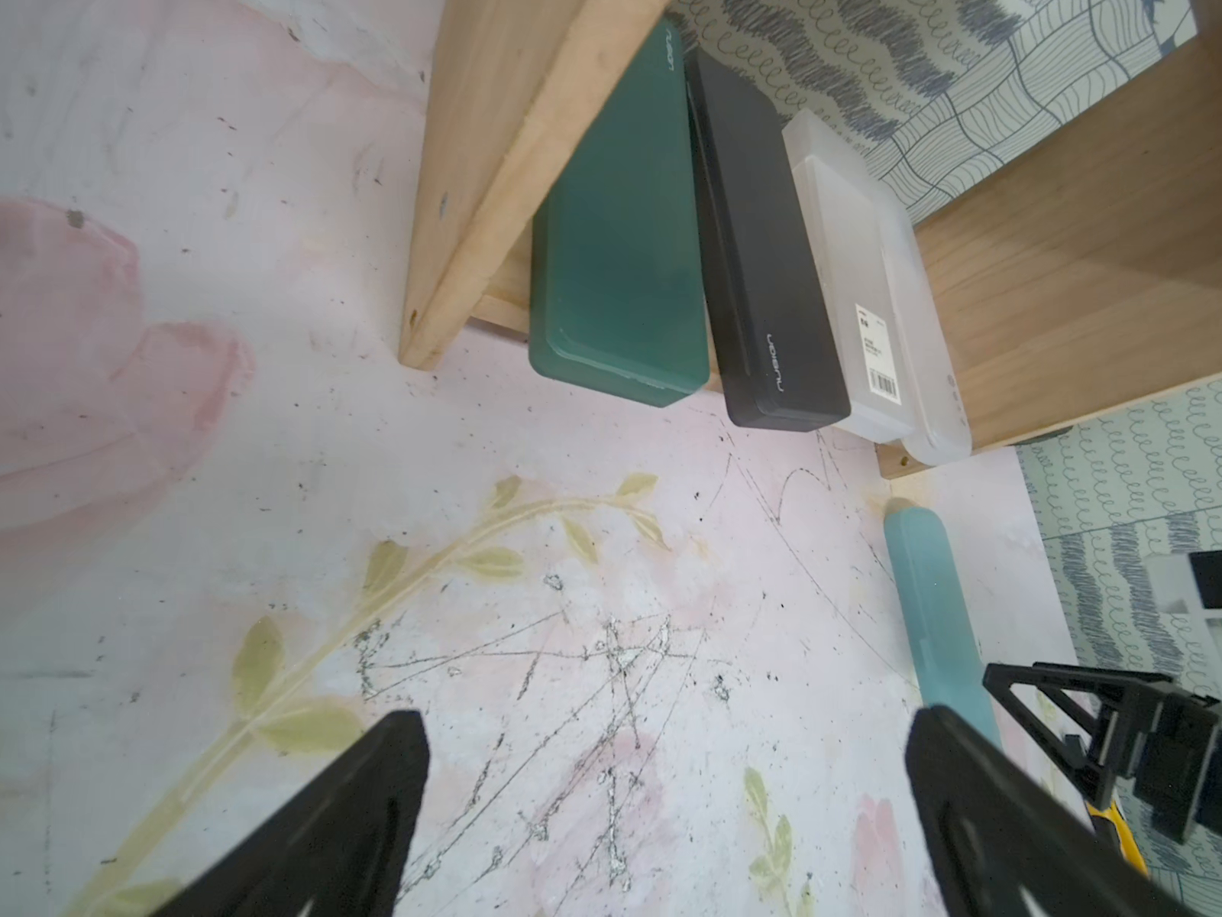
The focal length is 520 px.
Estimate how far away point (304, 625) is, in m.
0.18
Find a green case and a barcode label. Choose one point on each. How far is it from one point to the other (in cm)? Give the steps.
Green case: at (619, 316), depth ~ 18.9 cm
Barcode label: at (873, 326), depth ~ 31.5 cm
Difference across the image ~ 14.5 cm
Depth difference = 31.5 - 18.9 = 12.6 cm
Total distance = sqrt(difference across the image**2 + depth difference**2) = sqrt(14.5**2 + 12.6**2) = 19.2 cm
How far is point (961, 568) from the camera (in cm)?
49.4
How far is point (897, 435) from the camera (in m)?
0.32
